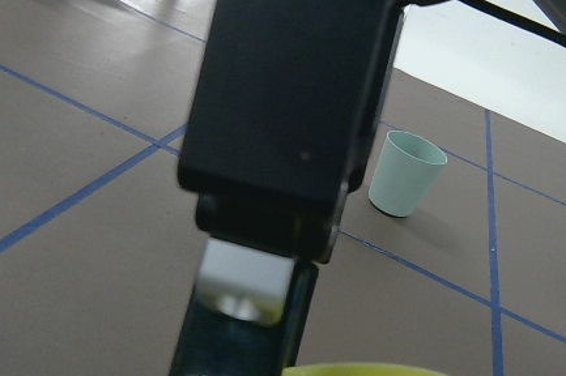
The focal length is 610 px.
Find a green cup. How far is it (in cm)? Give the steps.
Position in the image: (412, 162)
Edges: (376, 166), (432, 184)
Apparent size = sqrt((432 - 376)^2 + (184 - 166)^2) = 59 px
Physical size: about 6.9 cm
Distance = focal length * physical size / apparent size = 610 * 6.9 / 59 = 71.3 cm
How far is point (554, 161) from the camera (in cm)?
118.8
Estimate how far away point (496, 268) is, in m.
0.716
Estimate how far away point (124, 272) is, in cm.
48.2
